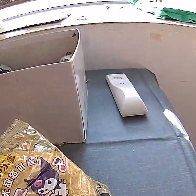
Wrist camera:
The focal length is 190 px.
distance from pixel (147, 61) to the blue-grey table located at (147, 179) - 34.3 centimetres
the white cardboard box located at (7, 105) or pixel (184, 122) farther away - pixel (184, 122)
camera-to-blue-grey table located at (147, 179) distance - 21.1 centimetres
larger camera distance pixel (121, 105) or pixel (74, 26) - pixel (74, 26)
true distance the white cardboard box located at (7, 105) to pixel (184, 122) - 55.2 centimetres
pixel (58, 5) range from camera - 91.0 centimetres
